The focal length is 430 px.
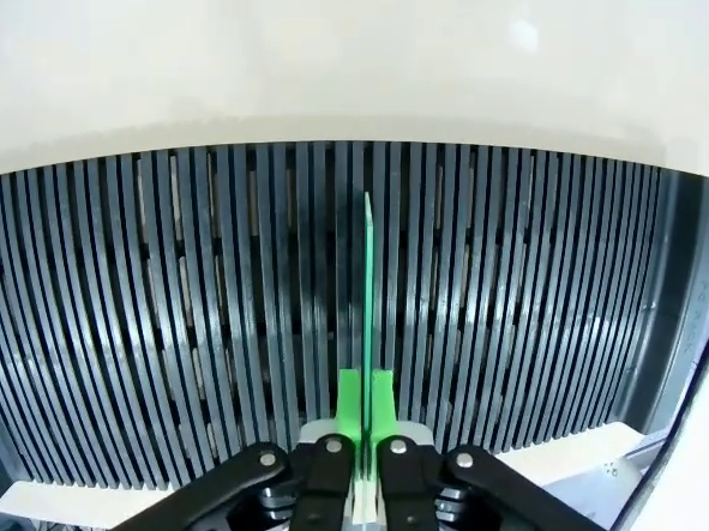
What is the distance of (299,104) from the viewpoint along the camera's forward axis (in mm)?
182

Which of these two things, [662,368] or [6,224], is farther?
[662,368]

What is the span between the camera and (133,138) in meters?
0.17

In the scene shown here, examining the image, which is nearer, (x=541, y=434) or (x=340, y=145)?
(x=340, y=145)

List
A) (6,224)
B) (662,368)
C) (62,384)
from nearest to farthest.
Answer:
(6,224) < (62,384) < (662,368)

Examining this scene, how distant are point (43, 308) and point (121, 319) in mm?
41

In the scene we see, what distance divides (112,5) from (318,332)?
0.18 m

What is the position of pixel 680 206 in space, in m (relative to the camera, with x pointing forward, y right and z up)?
(0.204, 0.196, 0.037)

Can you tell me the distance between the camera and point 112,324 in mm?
173

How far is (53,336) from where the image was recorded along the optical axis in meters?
0.17

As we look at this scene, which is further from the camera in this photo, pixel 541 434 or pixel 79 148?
pixel 541 434

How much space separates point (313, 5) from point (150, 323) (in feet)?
0.53

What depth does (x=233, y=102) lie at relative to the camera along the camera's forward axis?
176mm

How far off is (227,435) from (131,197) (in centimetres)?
12.7

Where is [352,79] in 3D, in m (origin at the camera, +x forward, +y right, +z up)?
(0.183, -0.001, 0.084)

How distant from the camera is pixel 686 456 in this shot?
36.1cm

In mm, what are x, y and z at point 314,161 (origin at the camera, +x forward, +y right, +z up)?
(170, -16, 42)

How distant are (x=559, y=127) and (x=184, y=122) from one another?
190 mm

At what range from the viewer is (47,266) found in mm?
158

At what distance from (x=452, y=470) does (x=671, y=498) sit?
0.56 meters

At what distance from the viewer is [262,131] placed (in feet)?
0.60

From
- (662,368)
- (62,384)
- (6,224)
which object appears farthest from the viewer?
(662,368)

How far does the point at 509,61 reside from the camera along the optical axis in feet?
0.63
